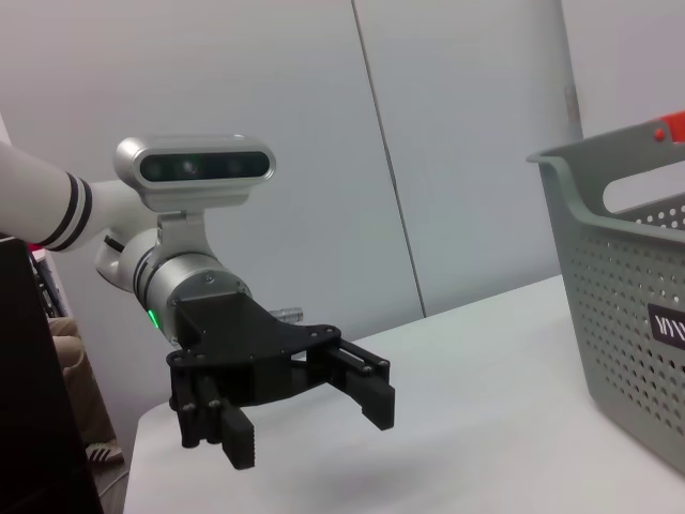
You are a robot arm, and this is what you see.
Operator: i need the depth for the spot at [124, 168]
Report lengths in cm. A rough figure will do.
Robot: 42 cm.
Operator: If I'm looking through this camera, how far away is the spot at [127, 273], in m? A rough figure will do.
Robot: 0.51 m.
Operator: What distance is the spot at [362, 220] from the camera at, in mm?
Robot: 791 mm.
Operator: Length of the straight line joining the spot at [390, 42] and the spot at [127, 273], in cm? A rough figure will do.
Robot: 42 cm.
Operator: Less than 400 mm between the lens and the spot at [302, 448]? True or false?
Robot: False.
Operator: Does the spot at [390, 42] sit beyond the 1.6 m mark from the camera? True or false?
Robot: False.
